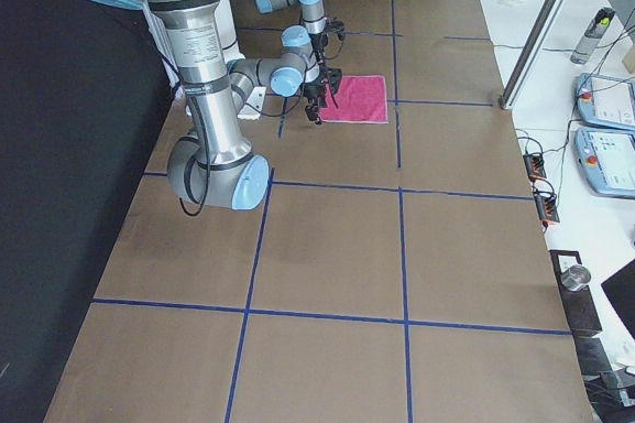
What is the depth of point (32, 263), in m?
0.940
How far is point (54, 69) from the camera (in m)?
0.939
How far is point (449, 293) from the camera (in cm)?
104.7
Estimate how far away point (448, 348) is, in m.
0.967
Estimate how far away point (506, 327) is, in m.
0.997
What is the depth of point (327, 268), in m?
1.084
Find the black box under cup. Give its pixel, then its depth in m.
(581, 314), 1.053 m
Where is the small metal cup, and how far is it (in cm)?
(575, 278), 107.8 cm
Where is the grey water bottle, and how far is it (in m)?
(599, 24), 1.616 m
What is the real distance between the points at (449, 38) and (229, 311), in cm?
138.9
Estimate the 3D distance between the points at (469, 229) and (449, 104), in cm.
52.3
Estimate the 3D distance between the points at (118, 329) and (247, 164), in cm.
55.7
